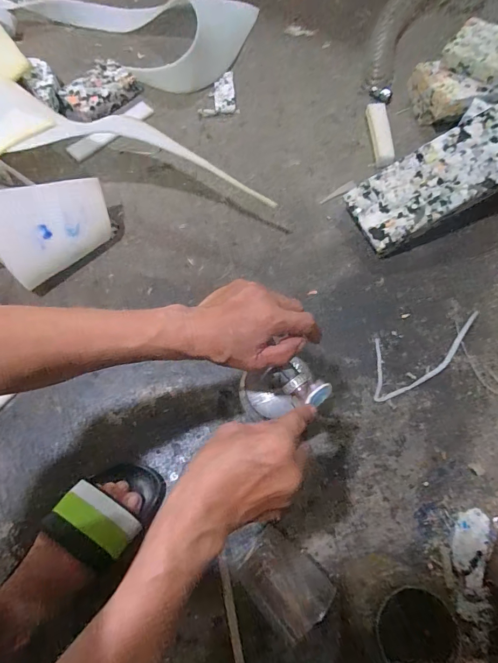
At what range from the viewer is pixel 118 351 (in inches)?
12.92

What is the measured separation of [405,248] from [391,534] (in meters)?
0.45

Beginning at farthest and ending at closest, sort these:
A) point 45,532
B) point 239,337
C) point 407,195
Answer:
point 407,195 > point 45,532 > point 239,337

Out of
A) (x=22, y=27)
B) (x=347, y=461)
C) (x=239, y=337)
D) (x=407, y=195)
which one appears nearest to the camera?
(x=239, y=337)

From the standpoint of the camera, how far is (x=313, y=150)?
0.74m

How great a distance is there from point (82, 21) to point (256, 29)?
421 mm

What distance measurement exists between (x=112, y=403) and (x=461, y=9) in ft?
3.94

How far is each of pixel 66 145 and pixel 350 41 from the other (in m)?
0.72

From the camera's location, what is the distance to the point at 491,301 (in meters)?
0.63

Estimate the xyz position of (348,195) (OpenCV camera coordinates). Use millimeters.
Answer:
(173, -237, 657)

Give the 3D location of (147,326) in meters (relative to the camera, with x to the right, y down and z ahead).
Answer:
(-0.092, -0.005, 0.342)

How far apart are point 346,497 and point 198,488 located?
0.32m

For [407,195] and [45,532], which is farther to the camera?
[407,195]

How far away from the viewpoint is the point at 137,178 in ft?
2.18

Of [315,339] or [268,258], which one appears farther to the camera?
[268,258]

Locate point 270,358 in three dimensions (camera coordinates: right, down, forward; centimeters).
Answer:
(2.0, 2.6, 36.1)

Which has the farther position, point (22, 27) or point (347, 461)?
point (22, 27)

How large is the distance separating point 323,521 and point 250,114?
0.78 m

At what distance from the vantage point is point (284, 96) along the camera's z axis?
0.81 meters

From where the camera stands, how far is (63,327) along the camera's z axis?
316 millimetres

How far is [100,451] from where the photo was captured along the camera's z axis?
0.55m

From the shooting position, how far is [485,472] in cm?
53.1

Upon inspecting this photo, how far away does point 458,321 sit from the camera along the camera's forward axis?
2.017 feet
